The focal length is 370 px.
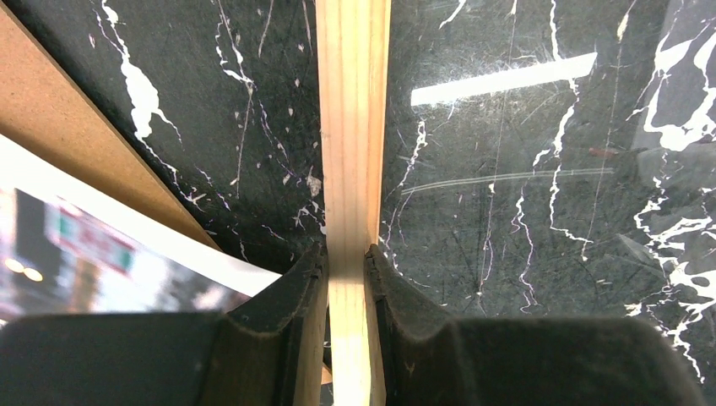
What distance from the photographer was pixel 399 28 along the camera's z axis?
112 millimetres

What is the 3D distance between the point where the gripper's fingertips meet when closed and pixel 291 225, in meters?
0.026

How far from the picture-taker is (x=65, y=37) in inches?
4.66

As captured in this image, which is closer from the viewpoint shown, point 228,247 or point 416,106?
point 416,106

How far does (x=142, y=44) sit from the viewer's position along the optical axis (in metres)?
0.118

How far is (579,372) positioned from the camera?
31 millimetres

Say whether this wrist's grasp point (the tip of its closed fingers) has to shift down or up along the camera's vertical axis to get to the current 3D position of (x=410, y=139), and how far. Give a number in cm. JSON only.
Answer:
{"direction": "up", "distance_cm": 4.2}

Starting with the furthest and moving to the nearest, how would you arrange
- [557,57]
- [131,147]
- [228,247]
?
[228,247], [131,147], [557,57]

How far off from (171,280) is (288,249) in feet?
0.173

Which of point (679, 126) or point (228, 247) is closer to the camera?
point (679, 126)

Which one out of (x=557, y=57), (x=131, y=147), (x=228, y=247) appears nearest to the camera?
(x=557, y=57)

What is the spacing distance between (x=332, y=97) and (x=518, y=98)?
0.063 m

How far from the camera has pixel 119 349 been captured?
3.2cm

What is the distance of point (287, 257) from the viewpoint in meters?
0.168

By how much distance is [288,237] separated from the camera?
0.161 meters

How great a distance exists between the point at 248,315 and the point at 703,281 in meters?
0.201

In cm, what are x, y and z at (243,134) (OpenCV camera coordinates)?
(-4.0, -2.7, 13.4)

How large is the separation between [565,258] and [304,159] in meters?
0.121

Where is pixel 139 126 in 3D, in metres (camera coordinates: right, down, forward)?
(-0.079, -0.030, 0.135)

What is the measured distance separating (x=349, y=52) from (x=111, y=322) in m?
0.091

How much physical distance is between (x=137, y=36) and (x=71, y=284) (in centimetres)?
12.6

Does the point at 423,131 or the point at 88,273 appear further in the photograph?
the point at 88,273

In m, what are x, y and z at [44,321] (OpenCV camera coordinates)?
(-0.029, 0.011, 0.034)

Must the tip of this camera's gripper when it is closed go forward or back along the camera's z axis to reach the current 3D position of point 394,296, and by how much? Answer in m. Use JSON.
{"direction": "back", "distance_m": 0.060}

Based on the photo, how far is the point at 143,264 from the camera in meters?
0.157

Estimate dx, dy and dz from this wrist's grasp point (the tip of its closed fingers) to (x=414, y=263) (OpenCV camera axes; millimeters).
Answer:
(31, 8, 16)

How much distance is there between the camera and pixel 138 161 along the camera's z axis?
0.451ft
